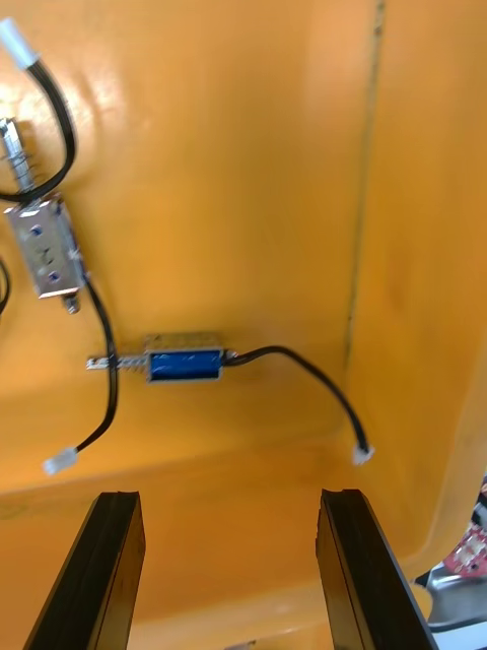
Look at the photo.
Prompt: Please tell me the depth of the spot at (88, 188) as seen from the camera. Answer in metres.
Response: 0.133

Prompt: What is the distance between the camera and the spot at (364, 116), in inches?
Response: 5.5

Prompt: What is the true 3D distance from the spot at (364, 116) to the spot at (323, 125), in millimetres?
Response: 16

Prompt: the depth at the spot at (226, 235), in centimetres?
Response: 15.0

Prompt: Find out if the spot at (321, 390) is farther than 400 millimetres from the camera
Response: No

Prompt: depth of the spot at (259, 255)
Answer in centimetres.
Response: 15.6

